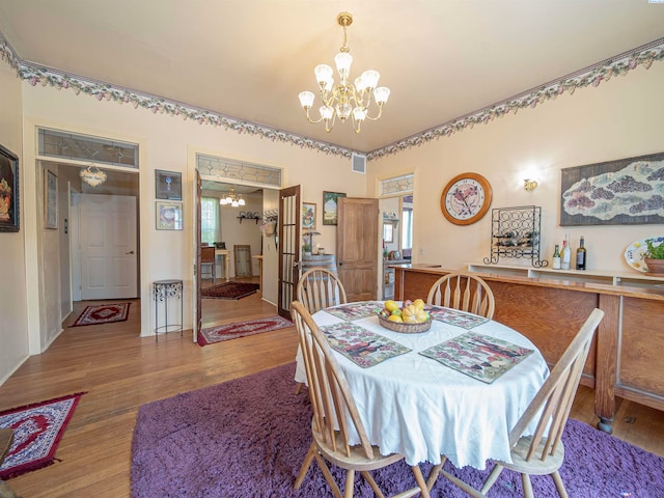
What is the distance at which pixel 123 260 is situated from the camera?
17.5ft

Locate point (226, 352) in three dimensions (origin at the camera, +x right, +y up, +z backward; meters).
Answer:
(-1.12, -1.10, -2.90)

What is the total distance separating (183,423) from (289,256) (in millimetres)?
2618

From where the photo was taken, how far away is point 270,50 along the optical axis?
2387 millimetres

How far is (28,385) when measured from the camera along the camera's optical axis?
219 centimetres

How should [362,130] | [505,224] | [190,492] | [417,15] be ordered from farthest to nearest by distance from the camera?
[362,130] → [505,224] → [417,15] → [190,492]

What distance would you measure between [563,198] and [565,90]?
3.59ft

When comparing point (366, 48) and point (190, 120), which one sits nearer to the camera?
point (366, 48)

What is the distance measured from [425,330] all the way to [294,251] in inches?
110

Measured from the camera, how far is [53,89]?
9.12ft

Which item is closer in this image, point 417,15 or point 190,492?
point 190,492

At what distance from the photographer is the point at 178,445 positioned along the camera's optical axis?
5.27 feet

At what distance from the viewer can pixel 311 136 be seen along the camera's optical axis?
176 inches

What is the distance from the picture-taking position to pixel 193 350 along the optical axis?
2.94m

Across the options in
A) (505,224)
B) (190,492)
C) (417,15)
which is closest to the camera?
(190,492)

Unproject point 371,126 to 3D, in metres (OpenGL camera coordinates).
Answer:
(0.58, 1.77, -3.94)

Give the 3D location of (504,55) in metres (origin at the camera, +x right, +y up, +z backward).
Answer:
(1.55, 1.73, -2.45)

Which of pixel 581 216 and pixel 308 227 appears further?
pixel 308 227

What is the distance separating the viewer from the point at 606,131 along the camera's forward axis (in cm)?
255

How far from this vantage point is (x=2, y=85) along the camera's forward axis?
7.30 feet

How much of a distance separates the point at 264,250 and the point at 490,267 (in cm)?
399

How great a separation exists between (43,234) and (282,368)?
293 centimetres

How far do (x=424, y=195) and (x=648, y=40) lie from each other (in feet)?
7.92
